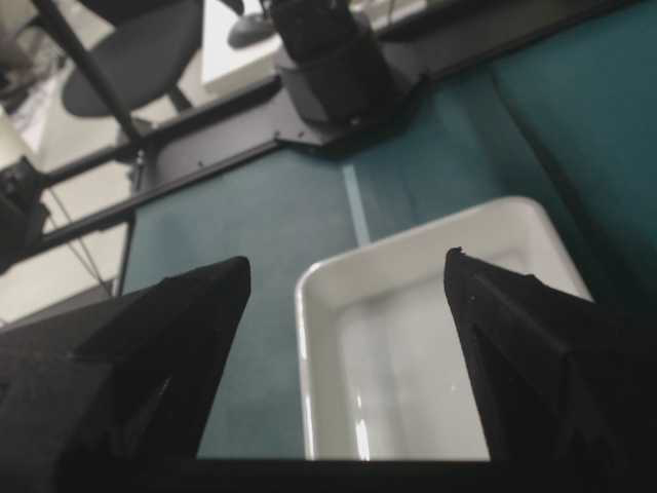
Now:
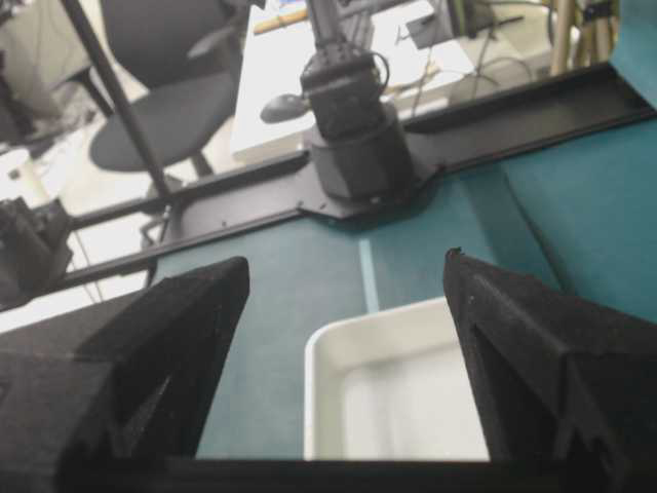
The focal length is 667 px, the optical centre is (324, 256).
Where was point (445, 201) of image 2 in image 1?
[430, 114]
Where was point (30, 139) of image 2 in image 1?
[4, 92]
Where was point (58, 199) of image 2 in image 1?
[24, 157]
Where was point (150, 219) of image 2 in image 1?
[125, 166]
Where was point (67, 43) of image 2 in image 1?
out of view
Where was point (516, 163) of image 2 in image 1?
[504, 63]
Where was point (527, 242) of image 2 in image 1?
[522, 150]
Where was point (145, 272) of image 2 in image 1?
[124, 225]
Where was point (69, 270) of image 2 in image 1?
[46, 231]
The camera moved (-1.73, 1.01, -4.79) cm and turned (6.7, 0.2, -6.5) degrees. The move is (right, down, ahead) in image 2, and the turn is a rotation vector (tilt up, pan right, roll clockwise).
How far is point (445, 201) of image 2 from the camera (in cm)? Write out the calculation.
In image 1: (430, 114)
Lens distortion: small
Corrected for the turn = (430, 114) rotated by (-6.7, -0.2, 6.5) degrees = (437, 206)
Shift in x = 437 − 445 = -8 px, too small to triangulate
Depth by eye ≈ 83.2 cm
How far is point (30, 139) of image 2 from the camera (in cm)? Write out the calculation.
In image 1: (4, 92)
Lens distortion: small
Corrected for the turn = (4, 92) rotated by (-6.7, -0.2, 6.5) degrees = (25, 138)
Shift in x = 25 − 30 = -5 px, too small to triangulate
Depth by eye ≈ 429.7 cm
